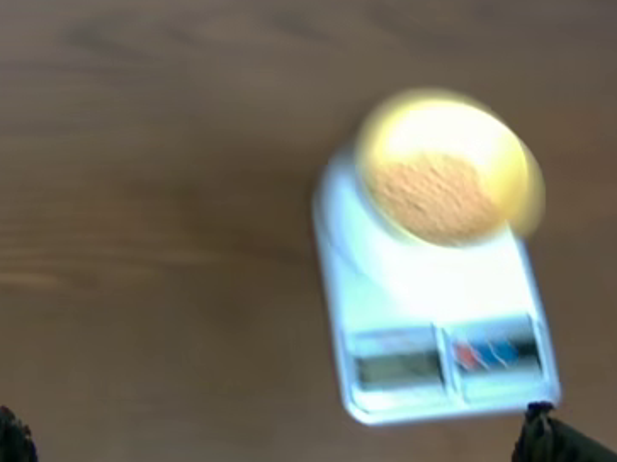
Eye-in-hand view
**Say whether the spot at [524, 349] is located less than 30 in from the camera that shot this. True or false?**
true

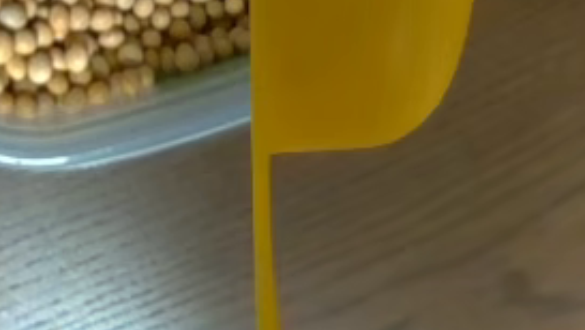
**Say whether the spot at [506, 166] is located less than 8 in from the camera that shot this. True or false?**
false

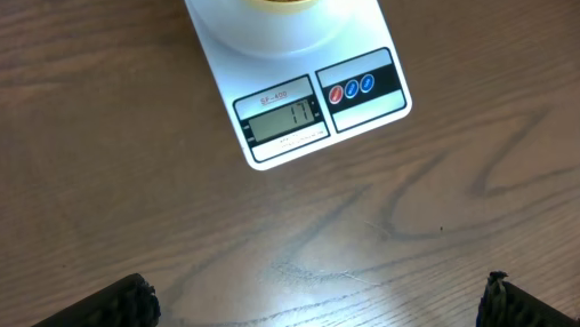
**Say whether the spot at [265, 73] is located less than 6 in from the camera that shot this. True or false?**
false

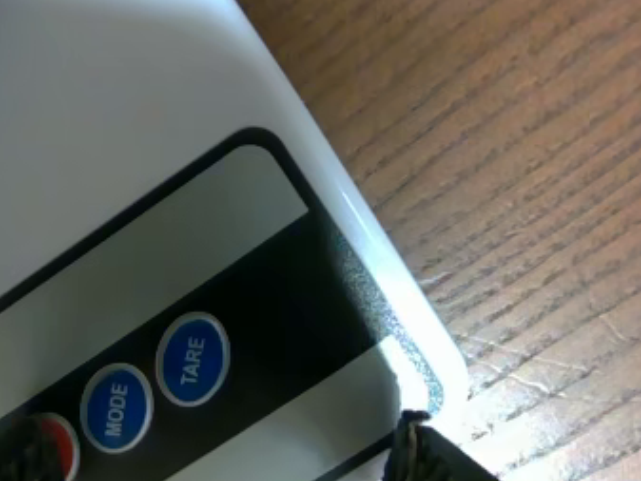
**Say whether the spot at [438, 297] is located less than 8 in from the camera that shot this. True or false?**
true

